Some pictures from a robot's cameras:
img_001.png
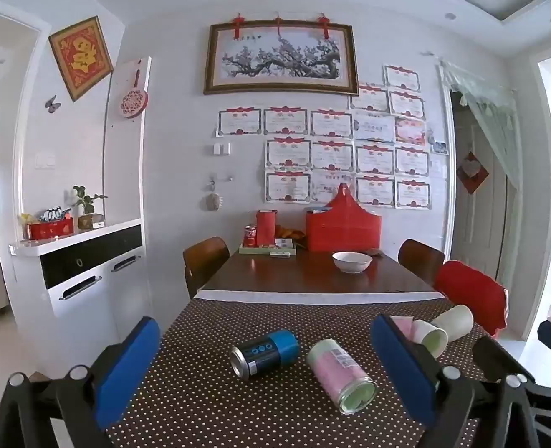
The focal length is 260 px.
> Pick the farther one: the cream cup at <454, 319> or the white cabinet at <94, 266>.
white cabinet
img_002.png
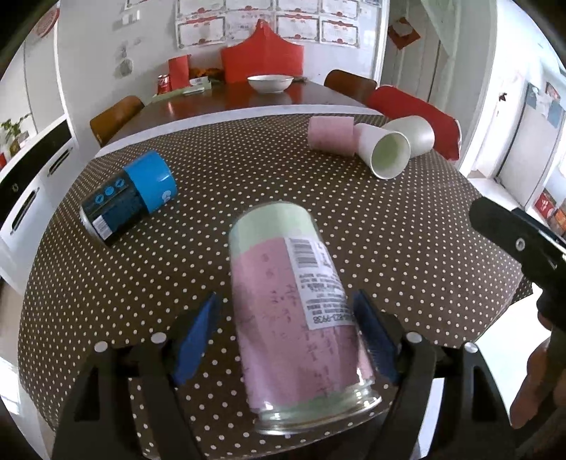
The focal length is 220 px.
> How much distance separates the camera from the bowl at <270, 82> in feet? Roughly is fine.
2
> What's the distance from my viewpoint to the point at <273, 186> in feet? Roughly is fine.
1
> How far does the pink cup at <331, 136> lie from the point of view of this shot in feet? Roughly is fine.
1
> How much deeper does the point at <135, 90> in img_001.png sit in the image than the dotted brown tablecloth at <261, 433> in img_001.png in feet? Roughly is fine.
4
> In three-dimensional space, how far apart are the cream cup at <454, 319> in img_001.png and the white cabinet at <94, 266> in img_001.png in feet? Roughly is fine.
5
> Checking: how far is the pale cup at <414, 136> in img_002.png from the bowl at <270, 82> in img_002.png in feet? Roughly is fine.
2
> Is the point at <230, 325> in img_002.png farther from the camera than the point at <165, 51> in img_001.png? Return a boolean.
false
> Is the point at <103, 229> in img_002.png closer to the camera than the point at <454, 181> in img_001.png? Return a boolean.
true
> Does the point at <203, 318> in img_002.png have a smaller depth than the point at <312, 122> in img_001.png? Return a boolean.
true
